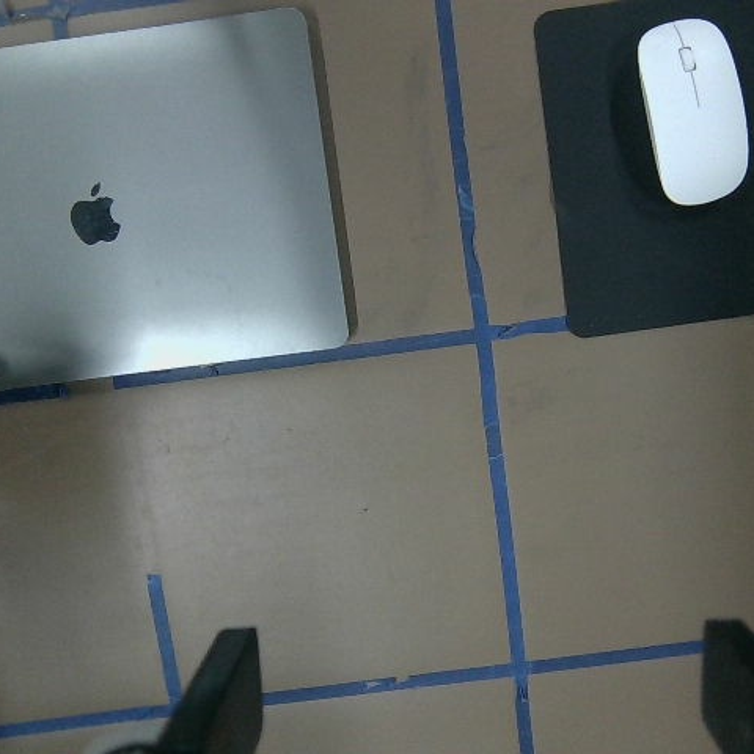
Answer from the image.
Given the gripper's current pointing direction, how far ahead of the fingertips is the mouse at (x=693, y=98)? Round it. 0.31 m
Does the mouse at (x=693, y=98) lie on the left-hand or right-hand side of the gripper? right
